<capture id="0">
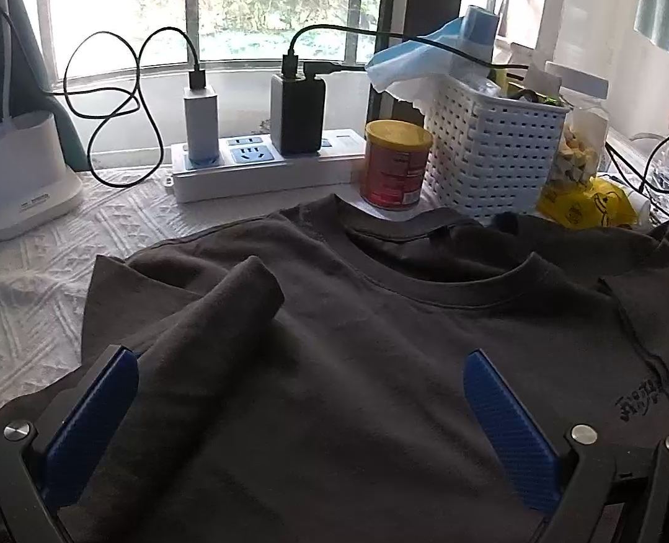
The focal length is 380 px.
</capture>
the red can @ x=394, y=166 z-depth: 29.0 centimeters
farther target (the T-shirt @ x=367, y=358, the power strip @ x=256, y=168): the power strip
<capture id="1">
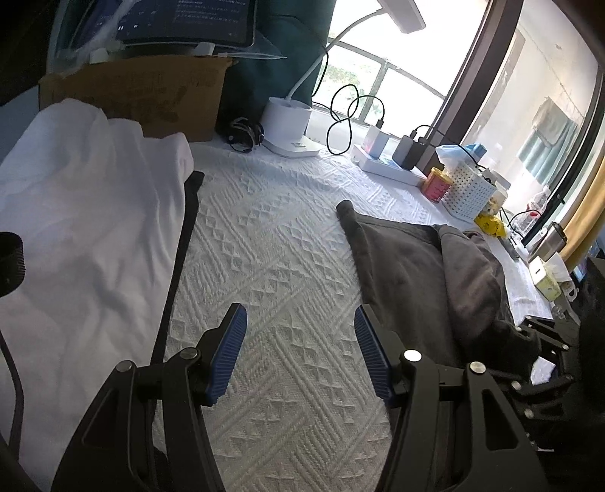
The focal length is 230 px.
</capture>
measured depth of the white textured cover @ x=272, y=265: 19.6 centimeters
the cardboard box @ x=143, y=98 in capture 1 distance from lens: 18.8 centimeters
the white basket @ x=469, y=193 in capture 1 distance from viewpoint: 38.9 centimeters
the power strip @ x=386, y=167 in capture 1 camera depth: 41.6 centimeters
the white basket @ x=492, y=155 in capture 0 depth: 26.1 centimeters
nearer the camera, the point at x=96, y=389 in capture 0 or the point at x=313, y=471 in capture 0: the point at x=96, y=389 in capture 0
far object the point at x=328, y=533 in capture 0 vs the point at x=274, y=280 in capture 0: the point at x=274, y=280 in capture 0
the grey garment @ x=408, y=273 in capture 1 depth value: 23.1 centimeters
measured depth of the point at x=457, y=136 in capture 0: 27.1 centimeters
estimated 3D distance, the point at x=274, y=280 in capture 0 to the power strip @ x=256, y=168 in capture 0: 14.7 centimeters
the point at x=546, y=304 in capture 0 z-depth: 22.7 centimeters
